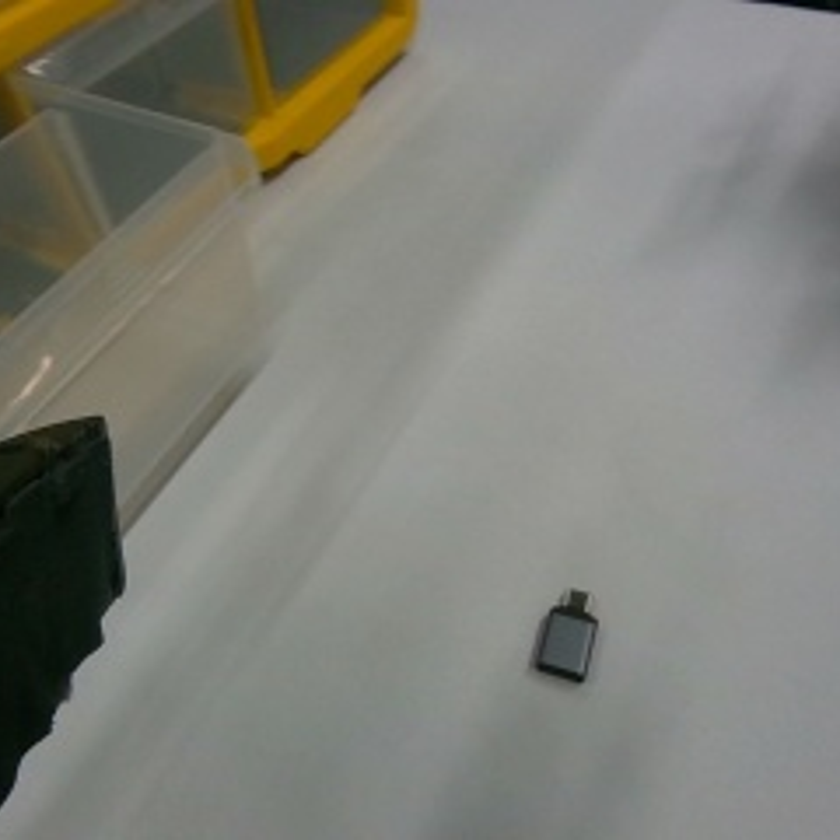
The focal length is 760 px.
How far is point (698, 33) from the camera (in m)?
0.450
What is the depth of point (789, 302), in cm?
30.9
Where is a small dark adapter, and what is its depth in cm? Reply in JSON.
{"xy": [565, 642], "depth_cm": 22.0}
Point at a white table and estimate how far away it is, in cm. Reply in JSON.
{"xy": [761, 316], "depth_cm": 30.6}
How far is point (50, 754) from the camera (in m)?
0.212
